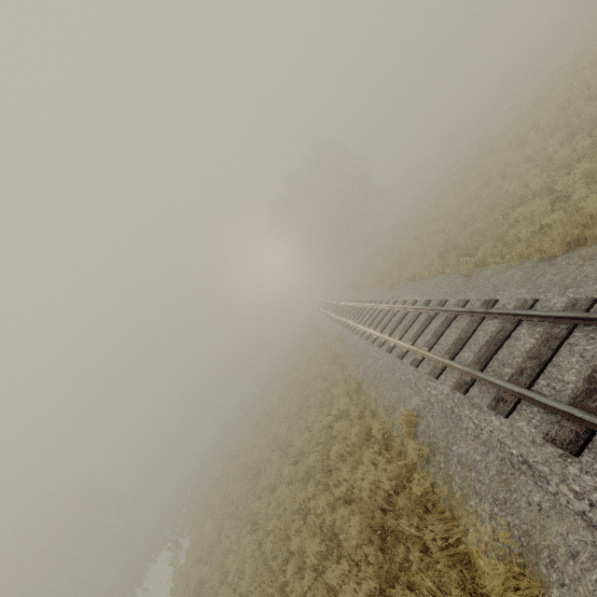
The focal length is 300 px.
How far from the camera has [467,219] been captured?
15.3 m

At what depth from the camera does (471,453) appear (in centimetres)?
525

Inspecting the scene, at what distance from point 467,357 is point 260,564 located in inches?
338

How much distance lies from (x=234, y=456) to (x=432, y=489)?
2389 cm

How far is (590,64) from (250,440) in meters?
31.0

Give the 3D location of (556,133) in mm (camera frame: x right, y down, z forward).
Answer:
(10774, -6877, 12469)

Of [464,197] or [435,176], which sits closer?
[464,197]

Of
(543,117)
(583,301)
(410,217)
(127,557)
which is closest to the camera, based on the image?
(583,301)

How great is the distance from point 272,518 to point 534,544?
9526 mm

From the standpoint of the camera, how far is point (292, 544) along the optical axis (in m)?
8.12

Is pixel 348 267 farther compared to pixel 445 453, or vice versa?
pixel 348 267

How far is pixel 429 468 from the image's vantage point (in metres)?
6.06

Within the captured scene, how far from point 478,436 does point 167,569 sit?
27955 mm

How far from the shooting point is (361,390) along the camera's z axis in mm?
12383

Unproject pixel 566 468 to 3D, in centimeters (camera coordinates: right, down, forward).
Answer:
(334, 212, 371)

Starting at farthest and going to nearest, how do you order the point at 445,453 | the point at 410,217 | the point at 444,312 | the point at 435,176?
the point at 435,176
the point at 410,217
the point at 444,312
the point at 445,453

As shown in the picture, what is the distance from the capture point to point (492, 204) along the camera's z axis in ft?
44.4

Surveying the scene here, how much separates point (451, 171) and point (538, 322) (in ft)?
95.0

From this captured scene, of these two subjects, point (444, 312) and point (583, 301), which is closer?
point (583, 301)

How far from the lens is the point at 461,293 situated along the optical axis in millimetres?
9484

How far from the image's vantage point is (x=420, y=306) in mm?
10945
